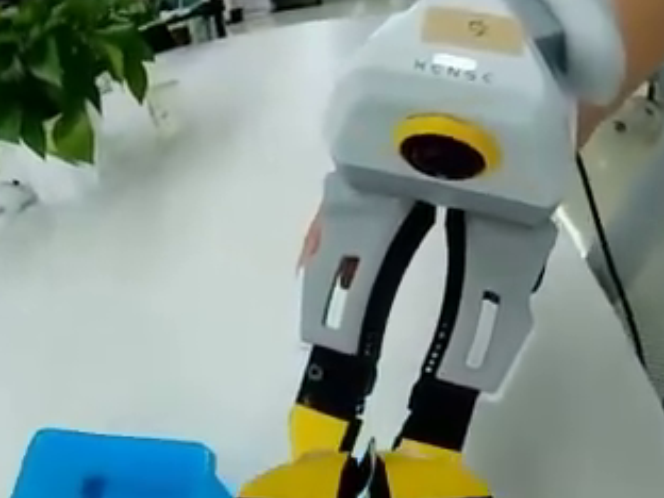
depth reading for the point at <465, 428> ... 13.7 centimetres
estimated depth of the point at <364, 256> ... 16.0 centimetres
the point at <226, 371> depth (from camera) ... 30.2 centimetres
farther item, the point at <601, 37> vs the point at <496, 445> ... the point at <496, 445>
